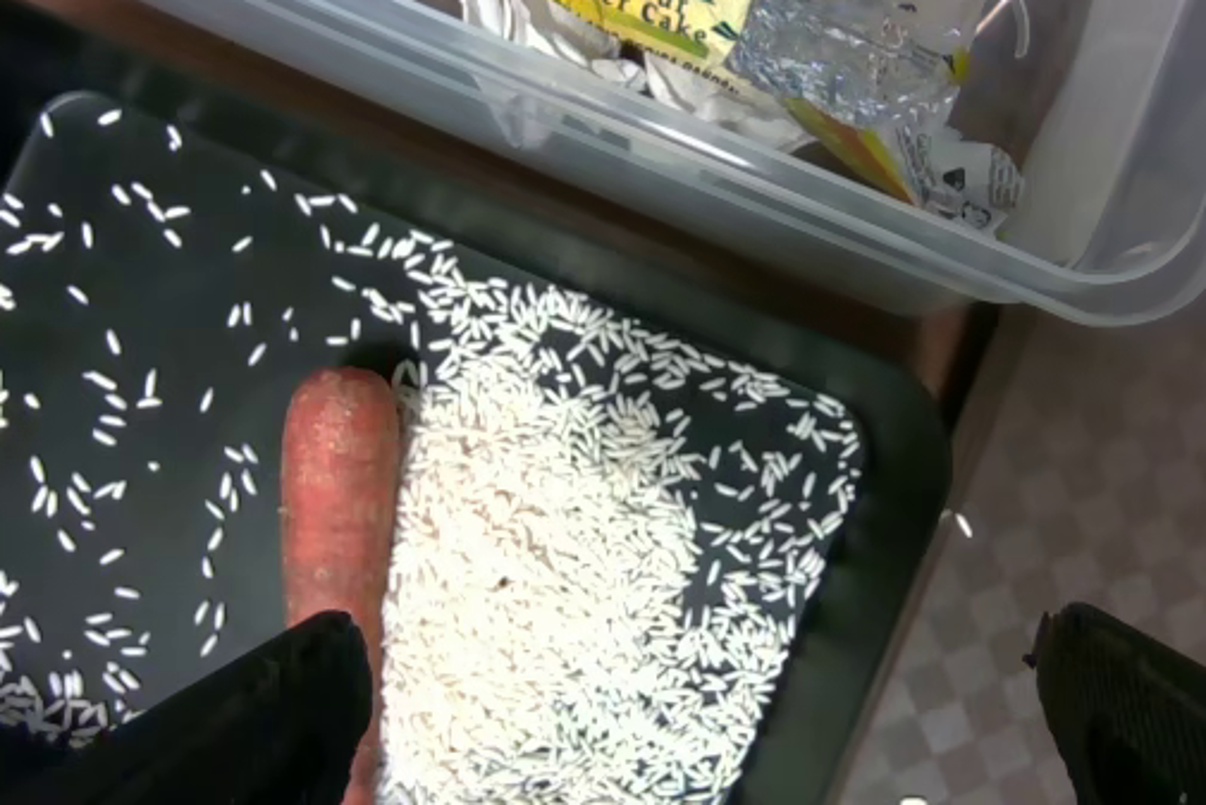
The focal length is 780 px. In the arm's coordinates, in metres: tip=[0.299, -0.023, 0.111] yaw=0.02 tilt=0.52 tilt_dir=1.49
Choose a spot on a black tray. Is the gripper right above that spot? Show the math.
Black tray: pixel (10, 60)
Where the gripper would land: (670, 525)
Gap right in the picture ≈ -0.177 m
Gap up in the picture ≈ 0.123 m
Picture right, in the arm's axes = (cos(yaw), sin(yaw)) = (cos(0.02), sin(0.02)) = (1.000, 0.020)
Picture up, in the arm's axes = (-sin(yaw), cos(yaw)) = (-0.020, 1.000)
Move = gap right × picture right + gap up × picture up = -0.177 × (1.000, 0.020) + 0.123 × (-0.020, 1.000) = (-0.179, 0.119) m
Target = tip + move = (0.299, -0.023) + (-0.179, 0.119) = (0.120, 0.096) m
Length of the move = √((-0.179)² + 0.119²) = 0.215 m
Lined up (within 0.02 m)? 0.215 ≥ 0.02, so no
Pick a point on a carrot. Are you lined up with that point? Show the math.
Carrot: pixel (340, 471)
Where the gripper would land: (670, 525)
Gap right in the picture ≈ -0.080 m
Gap up in the picture ≈ 0.016 m
Picture right, in the arm's axes = (cos(yaw), sin(yaw)) = (cos(0.02), sin(0.02)) = (1.000, 0.020)
Picture up, in the arm's axes = (-sin(yaw), cos(yaw)) = (-0.020, 1.000)
Move = gap right × picture right + gap up × picture up = -0.080 × (1.000, 0.020) + 0.016 × (-0.020, 1.000) = (-0.080, 0.014) m
Target = tip + move = (0.299, -0.023) + (-0.080, 0.014) = (0.219, -0.009) m
Length of the move = √((-0.080)² + 0.014²) = 0.081 m
Lined up (within 0.02 m)? 0.081 ≥ 0.02, so no
